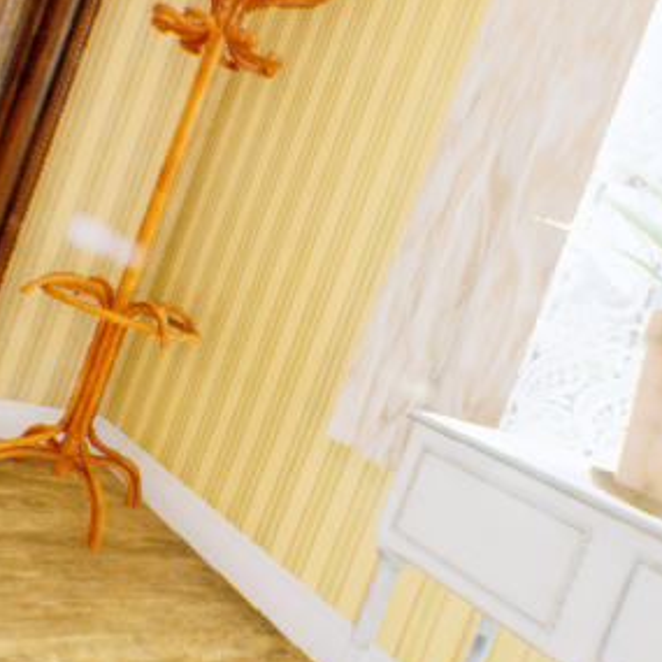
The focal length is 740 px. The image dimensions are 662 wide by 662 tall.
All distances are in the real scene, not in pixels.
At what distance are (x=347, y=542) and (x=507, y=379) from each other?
0.73 m

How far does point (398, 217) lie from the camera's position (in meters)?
2.37

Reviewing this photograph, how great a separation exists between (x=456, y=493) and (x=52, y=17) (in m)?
2.30

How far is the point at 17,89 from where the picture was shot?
8.63ft

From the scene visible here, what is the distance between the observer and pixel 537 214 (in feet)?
6.25

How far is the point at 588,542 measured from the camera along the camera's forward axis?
3.73 feet

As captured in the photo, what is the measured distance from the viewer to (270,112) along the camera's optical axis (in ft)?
9.67

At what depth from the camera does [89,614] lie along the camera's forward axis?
1.94 meters

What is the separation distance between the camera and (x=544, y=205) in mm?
1900

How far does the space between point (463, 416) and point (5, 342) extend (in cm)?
190

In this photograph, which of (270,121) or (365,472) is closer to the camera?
(365,472)

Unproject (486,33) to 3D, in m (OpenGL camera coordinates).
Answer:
(0.44, 0.85, -2.16)

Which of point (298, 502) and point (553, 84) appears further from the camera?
point (298, 502)

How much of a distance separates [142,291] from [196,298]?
1.20 ft

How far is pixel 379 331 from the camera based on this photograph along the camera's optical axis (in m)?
2.18

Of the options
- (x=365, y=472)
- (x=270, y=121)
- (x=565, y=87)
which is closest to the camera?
(x=565, y=87)

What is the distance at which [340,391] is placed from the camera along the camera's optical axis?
7.78 ft

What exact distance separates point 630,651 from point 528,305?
953mm

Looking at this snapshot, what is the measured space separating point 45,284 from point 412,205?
120 cm

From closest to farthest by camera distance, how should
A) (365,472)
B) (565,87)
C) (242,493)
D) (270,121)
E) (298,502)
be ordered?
(565,87) → (365,472) → (298,502) → (242,493) → (270,121)

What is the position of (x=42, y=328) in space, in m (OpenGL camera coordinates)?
(-1.19, 0.01, -2.96)

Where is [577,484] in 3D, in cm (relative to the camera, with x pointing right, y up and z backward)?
(38, -24, -119)
